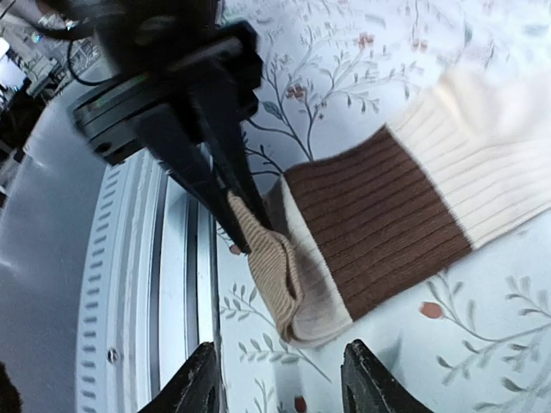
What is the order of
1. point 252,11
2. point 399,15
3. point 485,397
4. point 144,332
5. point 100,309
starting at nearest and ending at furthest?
point 485,397, point 144,332, point 100,309, point 399,15, point 252,11

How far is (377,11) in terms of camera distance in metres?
0.223

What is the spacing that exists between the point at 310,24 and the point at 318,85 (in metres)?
0.104

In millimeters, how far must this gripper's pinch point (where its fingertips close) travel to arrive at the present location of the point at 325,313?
32

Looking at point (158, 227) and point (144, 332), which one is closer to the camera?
point (144, 332)

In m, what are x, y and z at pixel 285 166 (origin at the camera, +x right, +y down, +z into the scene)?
(0.005, -0.023, 0.173)

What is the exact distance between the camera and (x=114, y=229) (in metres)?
0.206

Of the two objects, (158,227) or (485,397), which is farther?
(158,227)

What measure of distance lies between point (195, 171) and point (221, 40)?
0.066 m

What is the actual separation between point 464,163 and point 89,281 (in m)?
0.265

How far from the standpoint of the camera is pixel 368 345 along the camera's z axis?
0.110 meters

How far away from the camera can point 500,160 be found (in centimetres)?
12.2

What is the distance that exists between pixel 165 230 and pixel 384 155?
14.4 cm

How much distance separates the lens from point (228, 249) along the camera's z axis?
16.1 cm

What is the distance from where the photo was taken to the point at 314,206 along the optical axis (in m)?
0.140

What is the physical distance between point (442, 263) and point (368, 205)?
0.044m

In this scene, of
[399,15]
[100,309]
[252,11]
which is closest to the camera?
[100,309]

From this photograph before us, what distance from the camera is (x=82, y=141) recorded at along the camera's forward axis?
0.325m

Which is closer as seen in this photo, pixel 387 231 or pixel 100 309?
pixel 387 231

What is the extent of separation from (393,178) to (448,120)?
2.13 inches

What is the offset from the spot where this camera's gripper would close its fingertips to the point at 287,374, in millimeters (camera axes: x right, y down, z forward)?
(3, 24, 23)

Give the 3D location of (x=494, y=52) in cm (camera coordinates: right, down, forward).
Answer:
(15.9, -11.1, 15.4)

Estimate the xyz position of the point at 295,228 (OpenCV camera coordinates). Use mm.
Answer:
(9, 11, 140)

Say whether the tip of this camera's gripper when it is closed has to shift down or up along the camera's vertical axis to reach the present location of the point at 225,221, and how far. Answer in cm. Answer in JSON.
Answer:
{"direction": "up", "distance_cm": 4.5}

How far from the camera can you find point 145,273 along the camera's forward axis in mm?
174

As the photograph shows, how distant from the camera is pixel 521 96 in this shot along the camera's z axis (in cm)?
13.2

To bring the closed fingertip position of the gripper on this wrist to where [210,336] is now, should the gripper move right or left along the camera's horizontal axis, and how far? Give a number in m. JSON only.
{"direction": "left", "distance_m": 0.036}
